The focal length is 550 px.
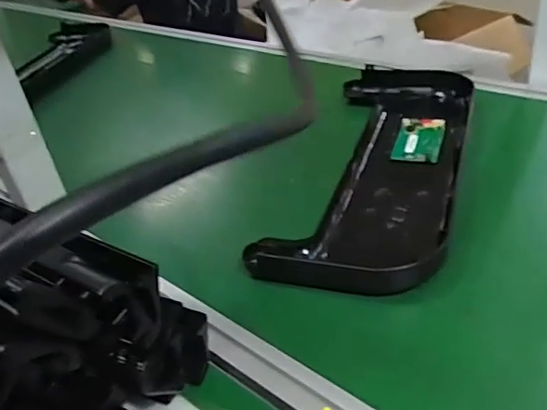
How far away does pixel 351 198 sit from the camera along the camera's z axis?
2.254 ft

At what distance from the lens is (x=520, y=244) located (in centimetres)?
60.0

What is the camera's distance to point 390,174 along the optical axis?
72.1 centimetres

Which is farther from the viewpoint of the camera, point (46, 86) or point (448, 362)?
point (46, 86)

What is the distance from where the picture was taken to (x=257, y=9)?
2.379 m

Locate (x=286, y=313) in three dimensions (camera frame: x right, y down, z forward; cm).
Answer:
(1.3, 11.7, 58.7)

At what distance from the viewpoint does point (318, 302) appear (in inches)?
22.75

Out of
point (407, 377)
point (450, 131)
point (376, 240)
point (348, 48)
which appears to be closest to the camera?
point (407, 377)

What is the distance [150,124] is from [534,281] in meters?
1.408

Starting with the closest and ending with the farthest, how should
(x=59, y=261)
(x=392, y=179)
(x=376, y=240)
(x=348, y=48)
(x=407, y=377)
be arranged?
(x=59, y=261)
(x=407, y=377)
(x=376, y=240)
(x=392, y=179)
(x=348, y=48)

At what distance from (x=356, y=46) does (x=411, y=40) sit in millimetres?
179

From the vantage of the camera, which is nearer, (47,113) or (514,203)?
(514,203)

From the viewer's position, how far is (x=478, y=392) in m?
0.547

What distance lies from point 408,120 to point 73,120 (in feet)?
3.246

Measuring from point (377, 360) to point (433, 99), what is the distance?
0.470 meters

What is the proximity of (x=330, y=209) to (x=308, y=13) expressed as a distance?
1.032 metres

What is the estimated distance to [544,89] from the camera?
87.8 centimetres

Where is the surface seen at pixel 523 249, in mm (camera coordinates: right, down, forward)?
(268, 48, 593)

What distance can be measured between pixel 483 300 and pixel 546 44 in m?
0.484

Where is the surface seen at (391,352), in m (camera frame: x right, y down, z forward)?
(0.119, 0.150, 0.553)

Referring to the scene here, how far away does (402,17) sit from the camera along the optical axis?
1633mm

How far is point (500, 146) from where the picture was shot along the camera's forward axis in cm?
74.6
